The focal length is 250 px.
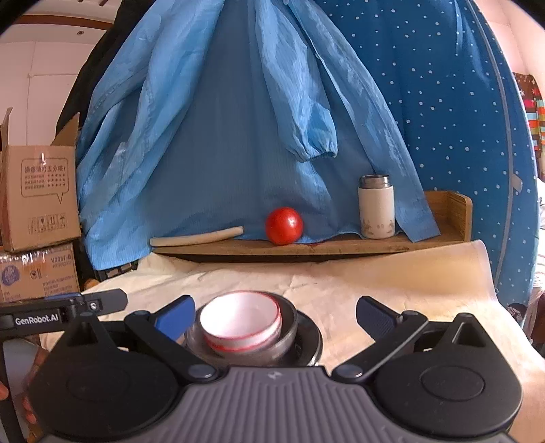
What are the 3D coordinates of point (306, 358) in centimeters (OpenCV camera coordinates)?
(3.2, 12.2, 22.6)

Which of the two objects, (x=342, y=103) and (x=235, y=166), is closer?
(x=342, y=103)

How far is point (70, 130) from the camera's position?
38.0 cm

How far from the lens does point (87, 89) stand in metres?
0.452

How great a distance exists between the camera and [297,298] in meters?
0.402

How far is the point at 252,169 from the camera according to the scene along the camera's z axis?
0.514 m

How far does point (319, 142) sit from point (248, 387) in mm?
385

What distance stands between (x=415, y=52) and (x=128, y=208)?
0.681m

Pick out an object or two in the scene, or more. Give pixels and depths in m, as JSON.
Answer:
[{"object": "white plate", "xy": [241, 319], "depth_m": 0.259}, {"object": "dark metal plate", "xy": [311, 335], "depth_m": 0.261}, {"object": "steel bowl", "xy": [287, 335], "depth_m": 0.231}, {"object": "white thermos", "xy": [376, 208], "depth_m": 0.407}, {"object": "wooden shelf", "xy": [340, 247], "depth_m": 0.423}, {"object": "red tomato", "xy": [284, 225], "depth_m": 0.454}]

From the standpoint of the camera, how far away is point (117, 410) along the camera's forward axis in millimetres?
35

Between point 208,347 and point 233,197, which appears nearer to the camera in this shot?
point 208,347

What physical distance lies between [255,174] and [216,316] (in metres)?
0.331

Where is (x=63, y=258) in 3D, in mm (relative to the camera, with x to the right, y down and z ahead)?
(-447, 49, 391)

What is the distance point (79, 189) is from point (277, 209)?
421 mm

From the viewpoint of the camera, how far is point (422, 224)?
39.8cm

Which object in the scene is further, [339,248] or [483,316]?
[339,248]

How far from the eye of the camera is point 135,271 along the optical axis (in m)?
0.560

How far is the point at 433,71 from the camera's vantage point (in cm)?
33.2
